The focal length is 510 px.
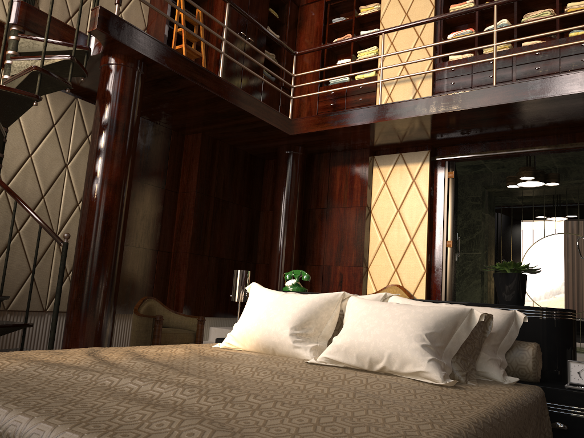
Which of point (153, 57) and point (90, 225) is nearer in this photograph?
point (90, 225)

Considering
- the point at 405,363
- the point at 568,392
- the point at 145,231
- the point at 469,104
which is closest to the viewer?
the point at 405,363

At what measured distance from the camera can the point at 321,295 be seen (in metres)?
2.05

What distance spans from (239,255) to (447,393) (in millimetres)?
4186

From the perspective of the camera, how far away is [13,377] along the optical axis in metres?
1.23

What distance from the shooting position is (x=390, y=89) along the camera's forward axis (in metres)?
5.28

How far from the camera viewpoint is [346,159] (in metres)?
5.32

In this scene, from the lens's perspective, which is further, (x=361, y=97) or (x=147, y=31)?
(x=361, y=97)

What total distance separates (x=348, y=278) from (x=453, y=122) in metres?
1.80

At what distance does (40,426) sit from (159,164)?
4.26 meters

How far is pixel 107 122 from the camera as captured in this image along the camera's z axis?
135 inches

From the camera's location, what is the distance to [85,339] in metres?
3.22

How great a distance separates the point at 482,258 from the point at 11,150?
502 cm

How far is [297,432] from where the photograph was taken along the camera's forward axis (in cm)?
91

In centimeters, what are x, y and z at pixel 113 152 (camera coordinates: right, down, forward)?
(-121, -45, 342)

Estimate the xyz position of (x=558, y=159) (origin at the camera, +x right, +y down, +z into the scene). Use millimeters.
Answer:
(2865, -634, 5434)

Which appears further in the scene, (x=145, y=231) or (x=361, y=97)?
(x=361, y=97)

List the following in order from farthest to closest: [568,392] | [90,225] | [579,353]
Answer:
[579,353], [90,225], [568,392]

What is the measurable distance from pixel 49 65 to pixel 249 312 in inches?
85.5

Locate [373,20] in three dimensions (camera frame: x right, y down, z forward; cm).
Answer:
(95, -231, 589)

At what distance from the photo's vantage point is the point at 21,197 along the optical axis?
12.5 feet

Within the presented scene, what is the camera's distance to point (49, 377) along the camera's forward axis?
1249 millimetres

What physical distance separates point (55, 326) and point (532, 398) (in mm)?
2799
